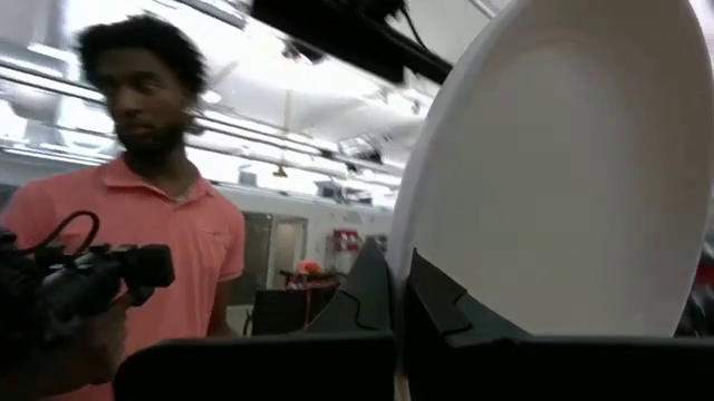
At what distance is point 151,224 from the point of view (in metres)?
0.604

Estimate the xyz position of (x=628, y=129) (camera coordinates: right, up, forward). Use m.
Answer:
(0.122, 0.033, 0.164)

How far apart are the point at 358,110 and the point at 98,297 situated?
3.443 metres

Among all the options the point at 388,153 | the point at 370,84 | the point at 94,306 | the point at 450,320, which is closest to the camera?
the point at 450,320

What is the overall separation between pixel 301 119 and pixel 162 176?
323.3cm

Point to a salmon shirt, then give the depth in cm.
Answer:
(167, 223), 61.9 cm

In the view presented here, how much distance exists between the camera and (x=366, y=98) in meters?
3.414

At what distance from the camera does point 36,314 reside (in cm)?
25.7

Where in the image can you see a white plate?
(558,167)

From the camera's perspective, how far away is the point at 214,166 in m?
3.792

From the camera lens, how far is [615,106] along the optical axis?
6.21 inches

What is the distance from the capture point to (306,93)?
3.323 metres

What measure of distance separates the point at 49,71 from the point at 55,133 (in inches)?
22.47

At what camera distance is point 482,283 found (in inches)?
5.45

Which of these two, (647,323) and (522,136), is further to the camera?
(647,323)

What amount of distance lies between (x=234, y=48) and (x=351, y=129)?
1.490m

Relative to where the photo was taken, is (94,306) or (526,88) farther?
(94,306)

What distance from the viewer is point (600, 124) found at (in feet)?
0.518

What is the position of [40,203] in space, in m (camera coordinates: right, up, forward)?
(-0.493, -0.003, 0.551)
